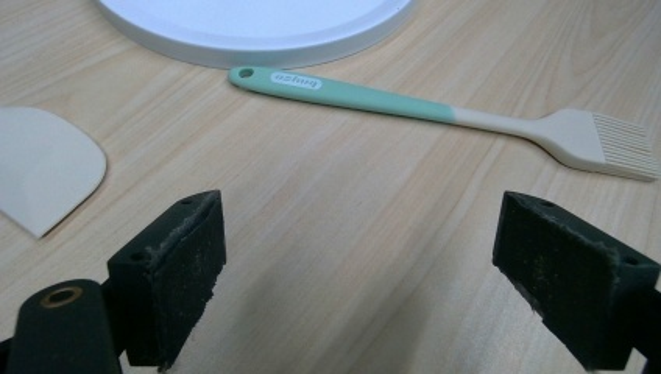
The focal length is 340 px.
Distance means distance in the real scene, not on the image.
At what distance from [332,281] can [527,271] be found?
64 mm

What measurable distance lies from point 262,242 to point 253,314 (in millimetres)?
26

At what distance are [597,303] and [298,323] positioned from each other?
84mm

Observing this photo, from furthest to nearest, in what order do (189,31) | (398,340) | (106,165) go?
(189,31) > (106,165) > (398,340)

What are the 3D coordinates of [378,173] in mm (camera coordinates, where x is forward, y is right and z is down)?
(147, 20, -6)

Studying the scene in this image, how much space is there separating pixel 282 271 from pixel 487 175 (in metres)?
0.098

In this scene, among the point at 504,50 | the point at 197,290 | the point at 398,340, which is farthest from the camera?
the point at 504,50

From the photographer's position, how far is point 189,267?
0.238ft

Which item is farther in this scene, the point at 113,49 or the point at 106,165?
the point at 113,49

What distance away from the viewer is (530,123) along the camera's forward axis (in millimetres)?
158

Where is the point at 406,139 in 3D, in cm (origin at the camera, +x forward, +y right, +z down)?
(15.7, 3.5, -2.2)

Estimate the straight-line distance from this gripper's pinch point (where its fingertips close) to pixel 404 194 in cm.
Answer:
3.7

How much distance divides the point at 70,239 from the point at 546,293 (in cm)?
15.3

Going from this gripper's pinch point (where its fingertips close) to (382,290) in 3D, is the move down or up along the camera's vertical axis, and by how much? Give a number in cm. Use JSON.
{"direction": "down", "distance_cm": 3.0}

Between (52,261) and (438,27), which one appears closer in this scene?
(52,261)

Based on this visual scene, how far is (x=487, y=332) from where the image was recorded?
0.118 m

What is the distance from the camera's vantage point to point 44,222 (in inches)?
4.96

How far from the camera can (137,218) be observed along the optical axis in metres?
0.130

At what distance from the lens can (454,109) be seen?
0.159 metres

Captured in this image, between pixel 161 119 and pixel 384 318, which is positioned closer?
pixel 384 318

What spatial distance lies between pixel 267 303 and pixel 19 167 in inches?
4.59

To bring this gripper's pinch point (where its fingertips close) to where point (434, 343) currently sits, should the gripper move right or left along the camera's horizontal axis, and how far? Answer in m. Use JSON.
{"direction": "right", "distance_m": 0.026}

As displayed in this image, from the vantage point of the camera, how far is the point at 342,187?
14.2 centimetres

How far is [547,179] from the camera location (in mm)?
151

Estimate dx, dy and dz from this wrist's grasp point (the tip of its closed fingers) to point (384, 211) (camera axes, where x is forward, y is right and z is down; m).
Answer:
(0.025, 0.012, 0.002)

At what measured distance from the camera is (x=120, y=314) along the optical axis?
0.062 m

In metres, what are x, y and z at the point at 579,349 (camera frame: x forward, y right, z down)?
(0.069, 0.051, 0.033)
